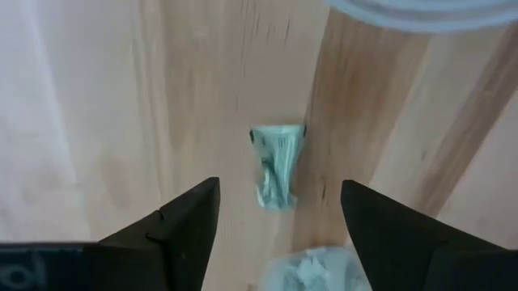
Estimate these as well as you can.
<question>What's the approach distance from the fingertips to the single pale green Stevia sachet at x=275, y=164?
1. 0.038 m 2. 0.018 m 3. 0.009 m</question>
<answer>1. 0.038 m</answer>
